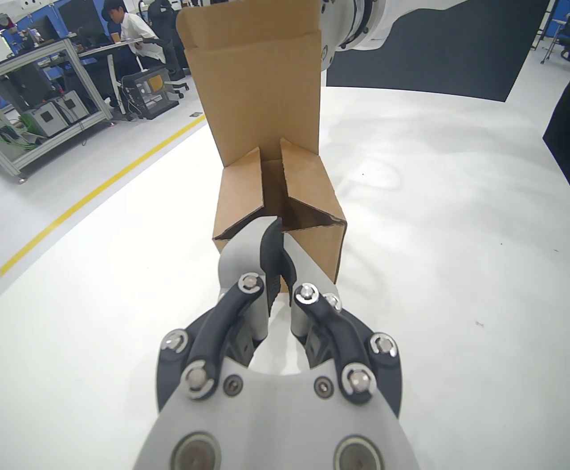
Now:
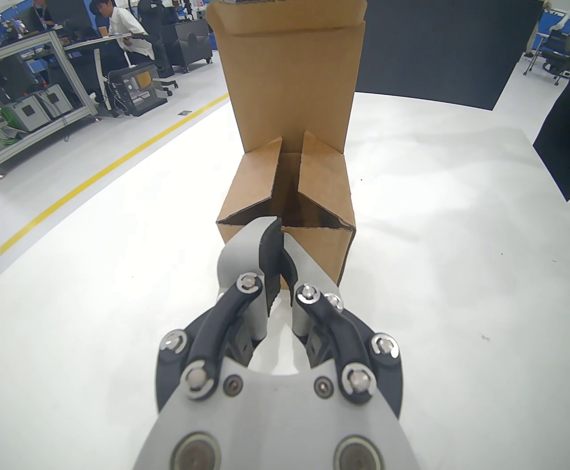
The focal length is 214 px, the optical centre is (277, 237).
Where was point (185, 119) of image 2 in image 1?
[196, 121]
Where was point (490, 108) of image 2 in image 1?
[503, 100]
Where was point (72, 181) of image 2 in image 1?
[90, 183]
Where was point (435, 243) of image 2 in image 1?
[435, 236]
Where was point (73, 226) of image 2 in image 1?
[92, 225]
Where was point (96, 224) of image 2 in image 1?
[113, 222]
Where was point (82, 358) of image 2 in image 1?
[100, 343]
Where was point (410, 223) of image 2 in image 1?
[410, 217]
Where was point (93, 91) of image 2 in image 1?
[108, 96]
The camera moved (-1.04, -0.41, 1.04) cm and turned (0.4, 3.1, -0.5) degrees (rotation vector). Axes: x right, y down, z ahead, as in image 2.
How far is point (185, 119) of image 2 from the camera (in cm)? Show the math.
In image 1: (196, 121)
Lens distortion: small
Corrected for the turn = (196, 121) rotated by (-0.4, -3.1, 0.5) degrees = (184, 120)
Shift in x = 184 - 185 = -1 px, too small to triangulate
Depth by eye ~ 212.0 cm
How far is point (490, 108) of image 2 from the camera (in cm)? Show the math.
In image 1: (503, 100)
Lens distortion: too large to triangulate
Depth by eye ~ 76.4 cm
